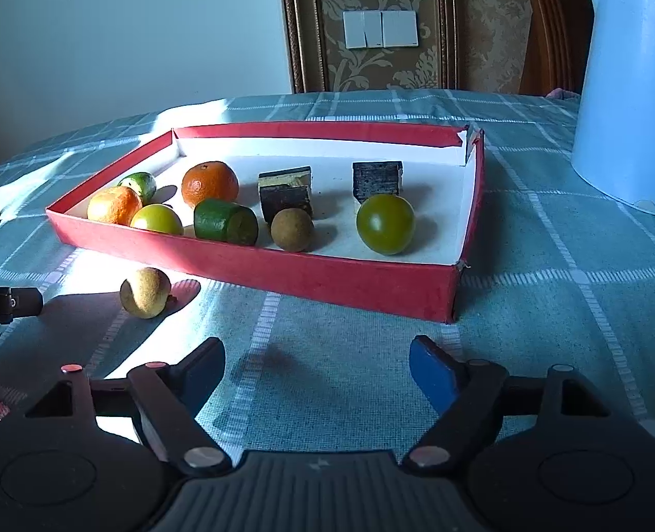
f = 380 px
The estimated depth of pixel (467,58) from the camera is 86.0cm.
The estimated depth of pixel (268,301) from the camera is 20.4cm.
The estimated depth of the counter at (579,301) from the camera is 17.7cm.
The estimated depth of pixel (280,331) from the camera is 18.6cm.
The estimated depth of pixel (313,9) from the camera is 69.4cm.
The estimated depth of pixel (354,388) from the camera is 15.6cm.
